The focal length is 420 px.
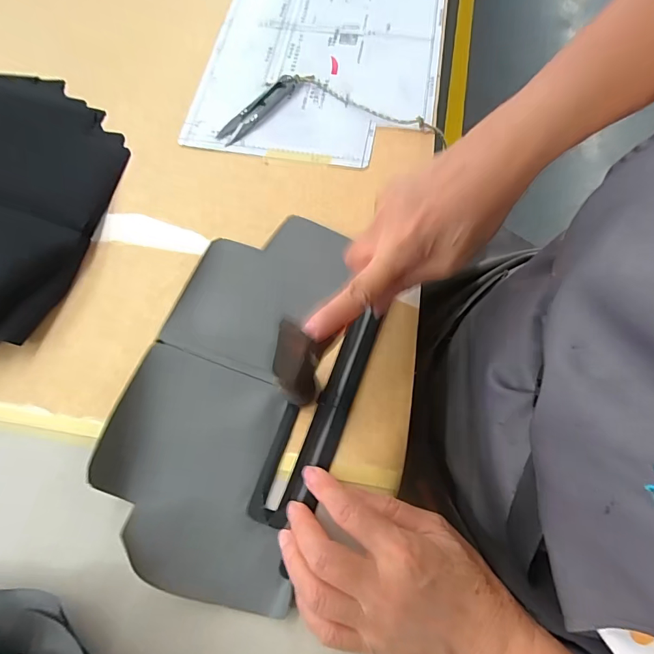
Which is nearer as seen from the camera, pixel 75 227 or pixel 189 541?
pixel 189 541

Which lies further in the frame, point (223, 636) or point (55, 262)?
point (55, 262)

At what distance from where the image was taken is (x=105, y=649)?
246mm

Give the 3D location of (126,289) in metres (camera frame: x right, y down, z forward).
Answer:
(-0.172, -0.032, 0.355)

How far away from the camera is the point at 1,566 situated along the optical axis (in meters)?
0.27

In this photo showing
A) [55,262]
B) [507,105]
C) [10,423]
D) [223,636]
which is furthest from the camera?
[55,262]

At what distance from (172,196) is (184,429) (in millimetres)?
218

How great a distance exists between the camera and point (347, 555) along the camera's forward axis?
9.51 inches

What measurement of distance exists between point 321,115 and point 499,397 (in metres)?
0.33

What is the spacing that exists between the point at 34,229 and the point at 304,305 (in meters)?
0.23

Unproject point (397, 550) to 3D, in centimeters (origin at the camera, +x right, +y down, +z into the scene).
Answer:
(4.0, 12.8, 23.9)

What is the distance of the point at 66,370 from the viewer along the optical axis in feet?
1.08

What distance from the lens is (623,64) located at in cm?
26.5

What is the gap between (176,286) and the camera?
355 millimetres

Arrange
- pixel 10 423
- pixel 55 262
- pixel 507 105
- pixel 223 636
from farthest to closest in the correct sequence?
pixel 55 262
pixel 10 423
pixel 507 105
pixel 223 636

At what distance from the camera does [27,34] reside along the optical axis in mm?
685

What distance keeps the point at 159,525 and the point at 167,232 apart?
0.791ft

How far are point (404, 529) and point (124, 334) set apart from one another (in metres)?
0.26

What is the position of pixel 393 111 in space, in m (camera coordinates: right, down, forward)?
(0.065, -0.213, 0.411)

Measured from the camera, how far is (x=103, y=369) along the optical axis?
32.9 cm

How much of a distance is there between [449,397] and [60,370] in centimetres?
32.5

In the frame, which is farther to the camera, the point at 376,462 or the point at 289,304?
the point at 289,304

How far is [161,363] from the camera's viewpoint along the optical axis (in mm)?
328
